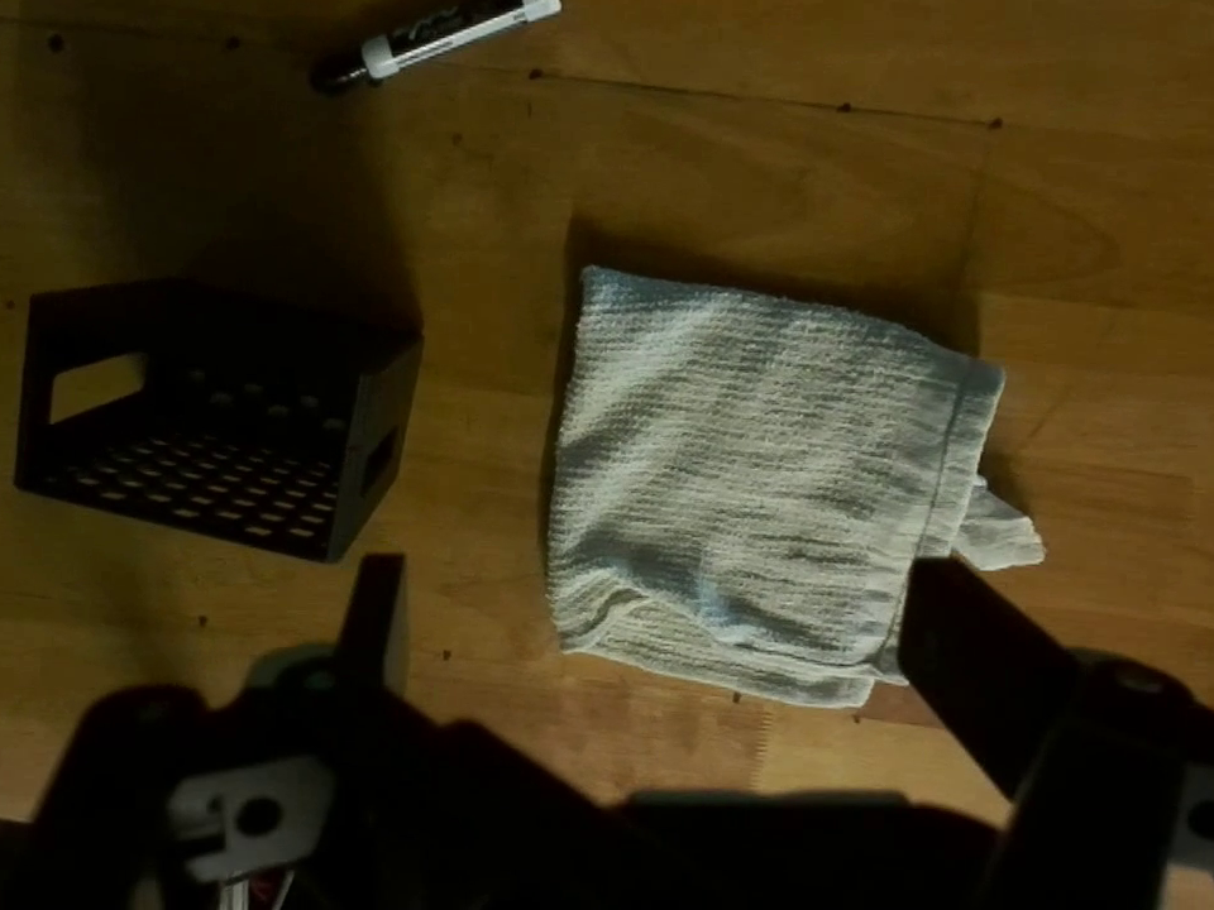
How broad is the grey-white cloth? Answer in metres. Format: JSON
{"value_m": 0.241}
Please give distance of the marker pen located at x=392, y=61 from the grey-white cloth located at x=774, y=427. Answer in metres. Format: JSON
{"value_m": 0.251}
